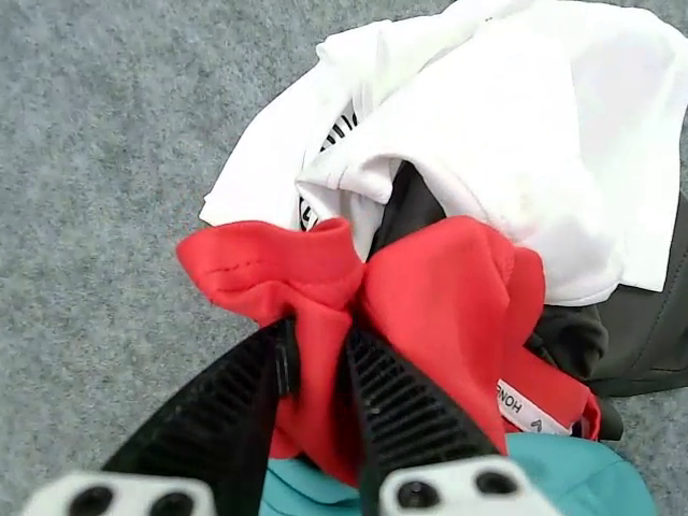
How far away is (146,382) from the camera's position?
0.24 meters

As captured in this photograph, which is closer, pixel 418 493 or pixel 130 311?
pixel 418 493

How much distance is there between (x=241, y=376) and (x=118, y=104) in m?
0.21

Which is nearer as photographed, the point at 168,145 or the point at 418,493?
the point at 418,493

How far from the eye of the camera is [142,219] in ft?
0.81

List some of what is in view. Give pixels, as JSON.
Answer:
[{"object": "crumpled white shirt", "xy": [515, 128]}, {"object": "red shirt", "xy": [431, 289]}, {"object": "dark shirt", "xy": [635, 332]}]

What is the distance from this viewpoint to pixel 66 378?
0.792 feet

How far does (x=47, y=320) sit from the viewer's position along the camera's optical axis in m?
0.24

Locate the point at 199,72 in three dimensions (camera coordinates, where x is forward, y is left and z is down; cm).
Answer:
(26.1, 7.0, -9.5)

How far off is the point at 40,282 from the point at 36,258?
1.2cm

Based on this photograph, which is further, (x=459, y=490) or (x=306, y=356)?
(x=306, y=356)

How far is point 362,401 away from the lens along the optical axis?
0.318 feet

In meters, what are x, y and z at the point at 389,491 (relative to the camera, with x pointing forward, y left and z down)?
(0.072, -0.008, 0.035)

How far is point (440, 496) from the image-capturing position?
72 millimetres

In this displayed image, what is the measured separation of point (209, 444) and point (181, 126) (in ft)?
0.68

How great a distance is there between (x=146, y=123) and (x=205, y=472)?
219mm

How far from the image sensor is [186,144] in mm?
257

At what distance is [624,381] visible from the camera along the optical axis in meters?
0.22
